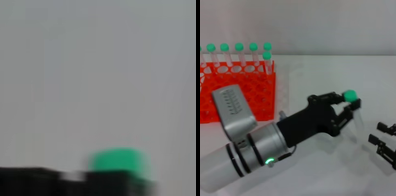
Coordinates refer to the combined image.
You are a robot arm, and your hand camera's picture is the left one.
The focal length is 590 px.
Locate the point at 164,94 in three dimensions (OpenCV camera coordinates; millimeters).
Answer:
(69, -3, 637)

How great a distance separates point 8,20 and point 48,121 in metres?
0.168

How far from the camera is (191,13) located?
0.624 metres

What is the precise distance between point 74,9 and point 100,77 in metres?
0.099

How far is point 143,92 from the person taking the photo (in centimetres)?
65.6

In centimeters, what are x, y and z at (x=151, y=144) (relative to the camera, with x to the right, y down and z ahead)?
(5.7, 5.0, 64.2)

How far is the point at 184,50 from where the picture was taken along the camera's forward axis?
24.61 inches

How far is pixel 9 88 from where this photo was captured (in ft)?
2.663

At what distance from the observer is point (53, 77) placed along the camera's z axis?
0.755 metres

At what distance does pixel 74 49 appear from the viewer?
73.4cm

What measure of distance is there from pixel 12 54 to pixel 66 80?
116mm

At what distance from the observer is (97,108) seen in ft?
2.298

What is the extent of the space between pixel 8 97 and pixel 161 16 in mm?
262

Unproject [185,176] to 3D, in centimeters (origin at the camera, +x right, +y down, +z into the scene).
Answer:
(8.8, 8.0, 60.9)

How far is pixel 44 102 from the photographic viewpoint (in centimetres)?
76.0

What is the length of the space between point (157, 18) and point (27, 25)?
212mm

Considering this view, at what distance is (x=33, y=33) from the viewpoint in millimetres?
788

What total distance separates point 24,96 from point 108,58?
0.150 m
